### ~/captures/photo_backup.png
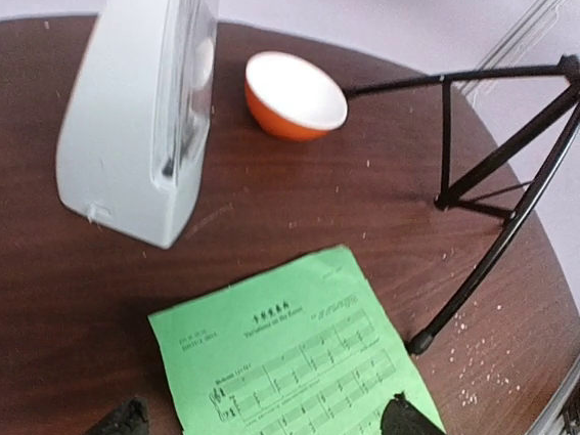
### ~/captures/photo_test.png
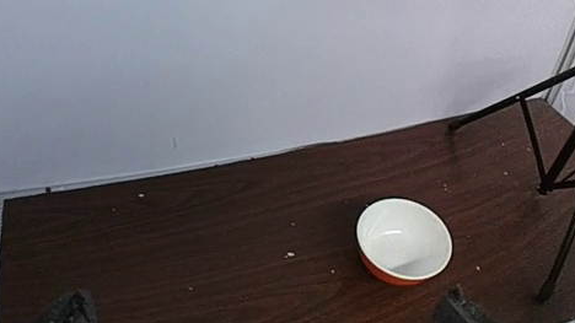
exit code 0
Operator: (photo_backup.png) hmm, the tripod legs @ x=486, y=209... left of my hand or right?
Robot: Right!
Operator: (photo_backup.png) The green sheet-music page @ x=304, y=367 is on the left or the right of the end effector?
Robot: Right, judging by the image.
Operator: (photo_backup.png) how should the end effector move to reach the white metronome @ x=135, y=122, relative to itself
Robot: Move the gripper 7.3 cm to the left, 7.4 cm up and 12.1 cm forward.
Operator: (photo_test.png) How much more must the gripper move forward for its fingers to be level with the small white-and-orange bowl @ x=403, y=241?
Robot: Looks like 30.3 cm.
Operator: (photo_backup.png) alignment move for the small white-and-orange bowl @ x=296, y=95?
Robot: 3.3 cm to the right and 8.5 cm up, roughly.
